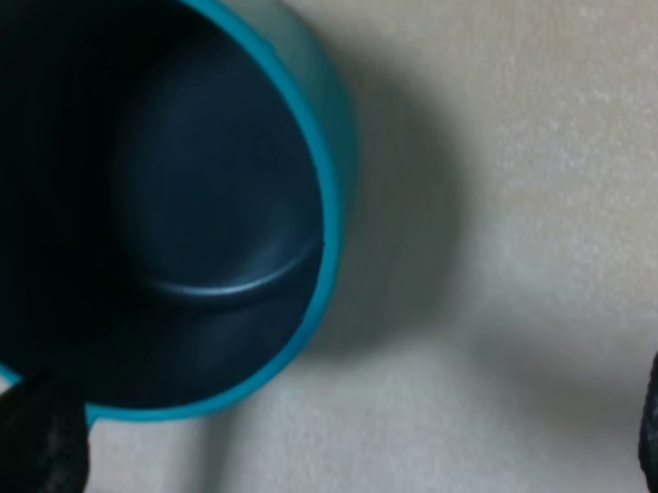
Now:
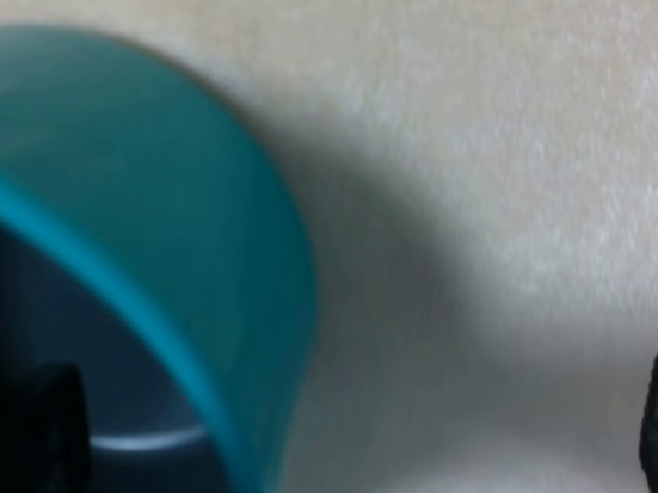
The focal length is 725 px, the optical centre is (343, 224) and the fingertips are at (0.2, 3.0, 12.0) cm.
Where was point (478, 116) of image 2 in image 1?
[473, 38]
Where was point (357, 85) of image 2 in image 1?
[393, 15]
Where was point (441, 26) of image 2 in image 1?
out of view
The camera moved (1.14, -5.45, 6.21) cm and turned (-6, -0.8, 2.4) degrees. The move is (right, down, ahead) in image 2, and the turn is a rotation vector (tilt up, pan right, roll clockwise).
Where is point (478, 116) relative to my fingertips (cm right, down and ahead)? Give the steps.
Same point in image 1: (473, 38)
Lens distortion: small
Without the rotation = (473, 38) rotated by (6, 0.8, -2.4) degrees = (478, -52)
Disparity in y = -52 − 116 = -168 px
Pixels from centre = -52 − 224 = -276 px
Depth = (focal length × move down − pixels from centre × move ahead) ÷ disparity = (725 × (-5.45) − (-276) × 6.21) ÷ (-168) = (-3951.25 − (-1713.96)) ÷ (-168) = -2237.29 ÷ (-168) = 13.3 cm
Right of the camera = (x − centre x) × depth ÷ focal length = (478 − 343) × 13.3 ÷ 725 = 2.5 cm
Down from the camera = (y − centre y) × depth ÷ focal length = (116 − 224) × 13.3 ÷ 725 = -2.0 cm
From the fingertips = (right, down, depth) − fingertips = (2.5, -2.0, 13.3) − (0.2, 3.0, 12.0) = (2.3, -5.0, 1.3) cm
Between the fingers? no
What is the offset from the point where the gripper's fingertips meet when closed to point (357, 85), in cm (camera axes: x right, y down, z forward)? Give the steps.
Same point in image 1: (393, 15)
Lens distortion: small
Without the rotation = (393, 15) rotated by (6, 0.8, -2.4) degrees = (394, -73)
Disparity in y = -73 − 85 = -158 px
Pixels from centre = -73 − 224 = -297 px
Depth = (focal length × move down − pixels from centre × move ahead) ÷ disparity = (725 × (-5.45) − (-297) × 6.21) ÷ (-158) = (-3951.25 − (-1844.37)) ÷ (-158) = -2106.88 ÷ (-158) = 13.3 cm
Right of the camera = (x − centre x) × depth ÷ focal length = (357 − 343) × 13.3 ÷ 725 = 0.3 cm
Down from the camera = (y − centre y) × depth ÷ focal length = (85 − 224) × 13.3 ÷ 725 = -2.5 cm
From the fingertips = (right, down, depth) − fingertips = (0.3, -2.5, 13.3) − (0.2, 3.0, 12.0) = (0.1, -5.5, 1.3) cm
Between the fingers? no
